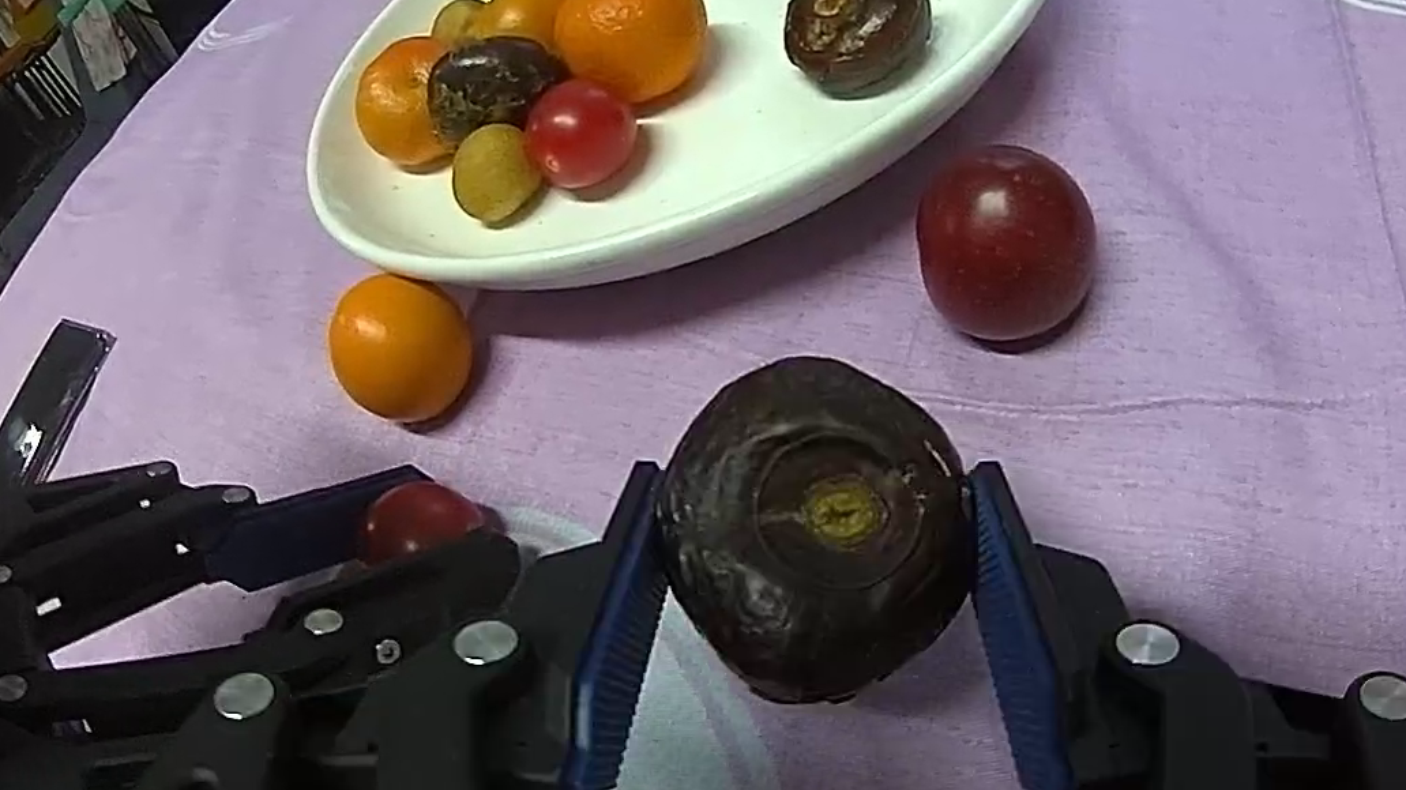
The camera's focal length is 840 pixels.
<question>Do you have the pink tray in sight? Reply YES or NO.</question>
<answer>NO</answer>
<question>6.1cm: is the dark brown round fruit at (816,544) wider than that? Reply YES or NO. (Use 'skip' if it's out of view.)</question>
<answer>NO</answer>
